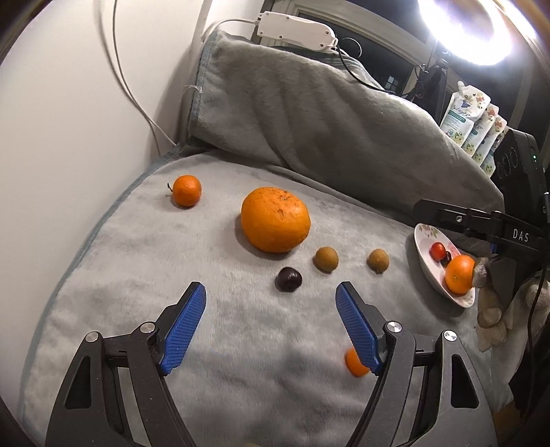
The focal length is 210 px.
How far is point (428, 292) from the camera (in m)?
0.239
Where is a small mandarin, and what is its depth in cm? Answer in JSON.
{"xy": [186, 191], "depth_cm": 21.7}
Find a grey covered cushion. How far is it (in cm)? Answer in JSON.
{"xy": [326, 113], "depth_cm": 26.0}
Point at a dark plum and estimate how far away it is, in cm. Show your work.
Location: (288, 279)
Edge pixels: (278, 290), (297, 271)
Span in pixels = √((297 - 278)² + (290 - 271)²) = 27 px
Actual span ≈ 2.5 cm
Distance = focal length · actual span / span in pixels = 210 · 2.5 / 27 = 19.4 cm
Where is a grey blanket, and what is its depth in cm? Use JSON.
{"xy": [240, 344], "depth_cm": 14.2}
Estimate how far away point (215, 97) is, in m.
0.248
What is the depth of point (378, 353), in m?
0.061
